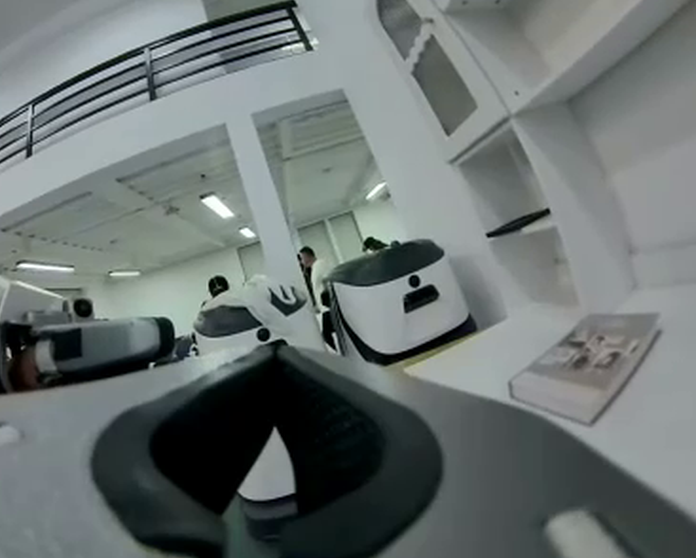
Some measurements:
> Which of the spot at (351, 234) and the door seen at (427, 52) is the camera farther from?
the spot at (351, 234)
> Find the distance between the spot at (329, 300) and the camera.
about 1.5 metres
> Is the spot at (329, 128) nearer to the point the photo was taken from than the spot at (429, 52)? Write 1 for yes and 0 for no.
0
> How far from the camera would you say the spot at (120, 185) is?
about 2.2 metres
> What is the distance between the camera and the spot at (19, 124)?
about 1.5 metres
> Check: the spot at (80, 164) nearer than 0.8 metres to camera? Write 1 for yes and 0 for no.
0
